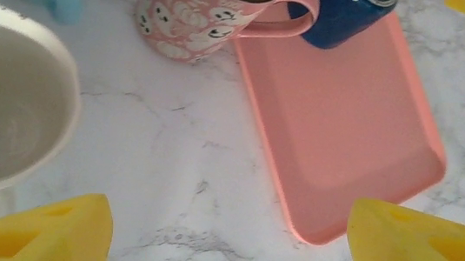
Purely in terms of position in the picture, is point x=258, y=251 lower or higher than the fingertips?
In the picture, point x=258, y=251 appears lower than the fingertips.
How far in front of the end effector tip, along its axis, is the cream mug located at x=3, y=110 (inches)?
5.3 inches or so.
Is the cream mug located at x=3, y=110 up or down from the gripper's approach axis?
In the gripper's frame, the vertical direction toward the cream mug located at x=3, y=110 is down.
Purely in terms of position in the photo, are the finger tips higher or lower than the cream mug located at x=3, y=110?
In the photo, the finger tips appear lower than the cream mug located at x=3, y=110.
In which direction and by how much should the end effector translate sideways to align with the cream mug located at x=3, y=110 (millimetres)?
Roughly 161 millimetres to the left for the cream mug located at x=3, y=110.
